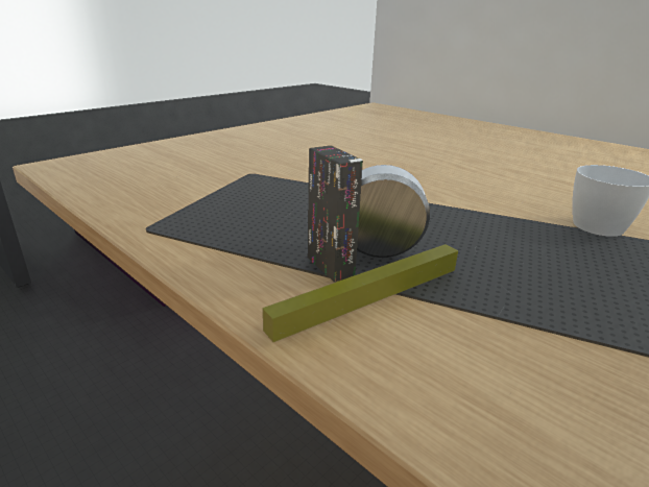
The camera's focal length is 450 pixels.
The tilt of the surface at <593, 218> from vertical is 14 deg.
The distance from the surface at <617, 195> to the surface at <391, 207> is 24.7 cm.
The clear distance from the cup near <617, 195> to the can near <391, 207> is 18.8 cm.
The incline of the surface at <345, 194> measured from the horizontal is 90 deg.
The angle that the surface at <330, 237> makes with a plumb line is 0 deg.
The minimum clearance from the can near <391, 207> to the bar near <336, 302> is 1.7 cm.
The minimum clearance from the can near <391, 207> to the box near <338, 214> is 0.6 cm.
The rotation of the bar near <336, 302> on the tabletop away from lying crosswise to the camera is 35 deg.
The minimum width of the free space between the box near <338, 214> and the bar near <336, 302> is 2.5 cm.
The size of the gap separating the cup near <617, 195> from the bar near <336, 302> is 18.6 cm.
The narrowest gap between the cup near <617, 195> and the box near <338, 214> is 27.5 cm.
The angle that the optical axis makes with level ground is 27 deg.
